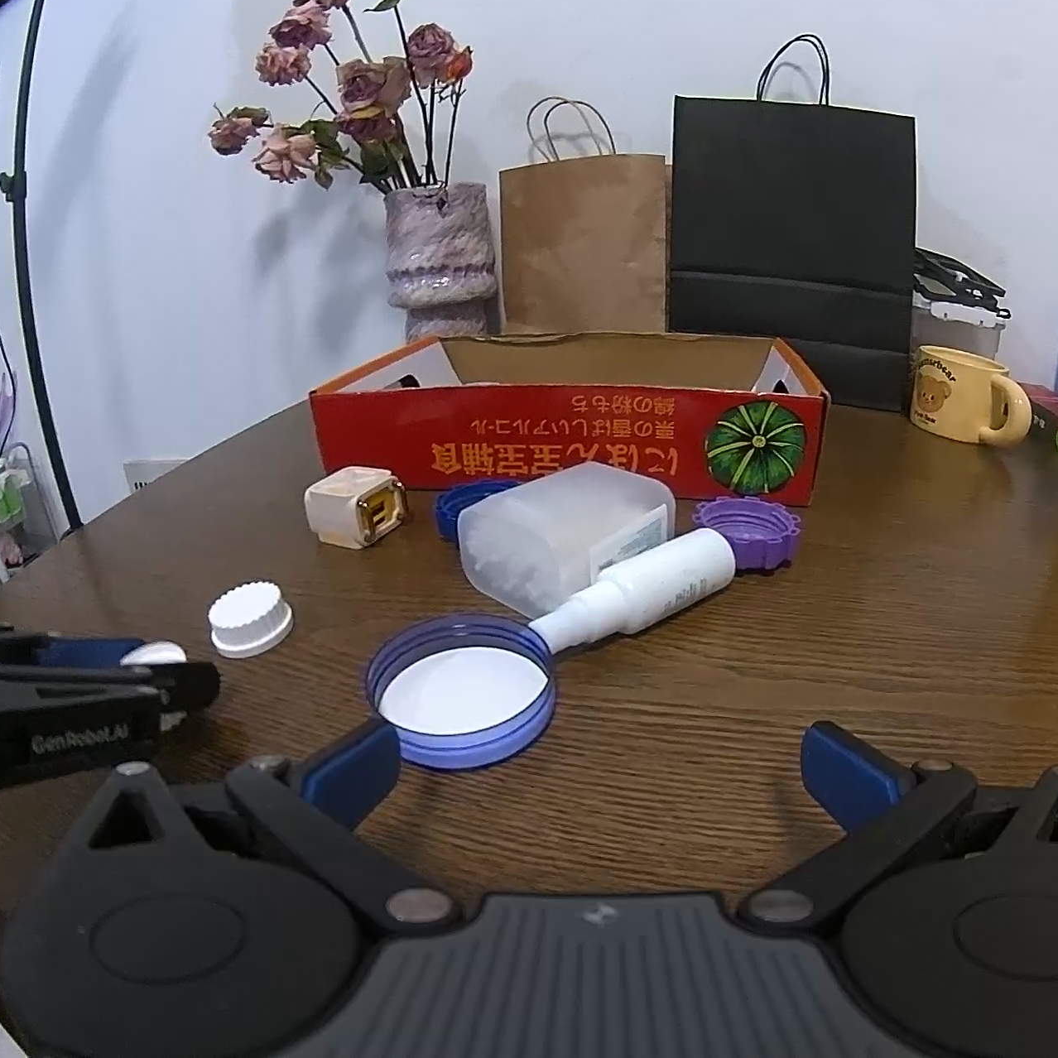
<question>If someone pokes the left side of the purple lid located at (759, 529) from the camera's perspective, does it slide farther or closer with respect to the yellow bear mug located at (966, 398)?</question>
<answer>closer</answer>
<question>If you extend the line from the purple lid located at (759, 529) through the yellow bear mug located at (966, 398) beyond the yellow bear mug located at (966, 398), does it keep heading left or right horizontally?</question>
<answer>right</answer>
